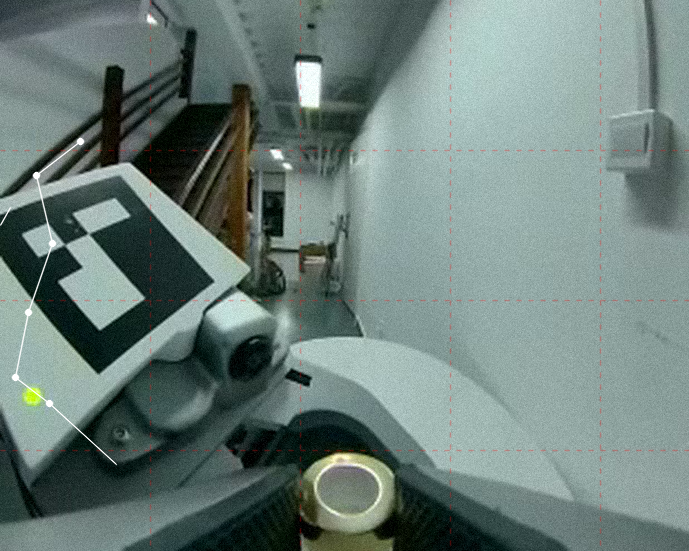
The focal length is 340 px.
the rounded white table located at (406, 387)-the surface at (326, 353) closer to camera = rounded white table located at (406, 387)
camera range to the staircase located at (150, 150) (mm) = 3746
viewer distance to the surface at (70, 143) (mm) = 2446
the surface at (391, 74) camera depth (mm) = 2276
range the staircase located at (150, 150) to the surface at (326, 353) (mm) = 4007
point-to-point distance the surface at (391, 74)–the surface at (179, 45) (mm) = 4206
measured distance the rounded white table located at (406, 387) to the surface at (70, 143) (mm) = 3390
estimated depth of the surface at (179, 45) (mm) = 4474
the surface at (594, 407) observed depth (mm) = 469
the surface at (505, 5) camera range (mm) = 771
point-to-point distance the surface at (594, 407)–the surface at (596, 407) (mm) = 5
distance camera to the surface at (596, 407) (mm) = 465
